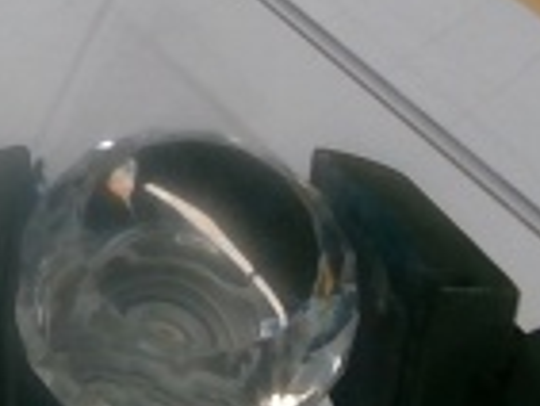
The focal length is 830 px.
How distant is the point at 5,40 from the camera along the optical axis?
0.887 ft

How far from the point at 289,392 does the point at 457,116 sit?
0.234 m

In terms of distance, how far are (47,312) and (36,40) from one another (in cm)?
20.8

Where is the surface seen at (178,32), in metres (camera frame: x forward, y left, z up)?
(0.196, 0.022, 0.040)

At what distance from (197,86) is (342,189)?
103 millimetres

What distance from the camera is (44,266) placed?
0.087 metres

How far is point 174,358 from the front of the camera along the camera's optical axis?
8.7 centimetres

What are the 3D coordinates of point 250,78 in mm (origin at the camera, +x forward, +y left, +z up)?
(191, 5, 28)

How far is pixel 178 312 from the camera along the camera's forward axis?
0.088 meters

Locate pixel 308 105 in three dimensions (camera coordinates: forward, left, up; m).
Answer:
(0.189, -0.008, 0.022)

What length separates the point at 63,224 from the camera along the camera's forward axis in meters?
0.089

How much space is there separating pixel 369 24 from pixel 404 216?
0.241 m

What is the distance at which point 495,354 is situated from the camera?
84 mm

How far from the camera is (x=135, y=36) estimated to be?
20.2 cm

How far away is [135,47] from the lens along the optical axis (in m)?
0.203

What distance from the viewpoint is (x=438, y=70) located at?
0.319m
